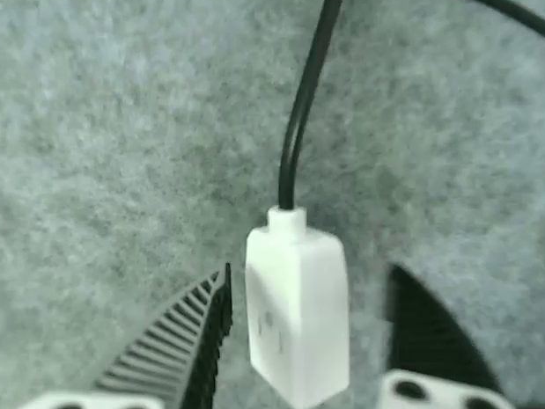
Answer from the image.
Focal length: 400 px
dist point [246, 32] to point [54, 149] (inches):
2.4
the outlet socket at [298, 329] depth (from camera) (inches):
3.7
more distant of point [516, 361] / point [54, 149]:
point [516, 361]
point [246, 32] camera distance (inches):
4.1
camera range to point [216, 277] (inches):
4.5
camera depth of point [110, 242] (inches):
4.6
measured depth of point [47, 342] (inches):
4.9
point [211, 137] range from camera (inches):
4.4
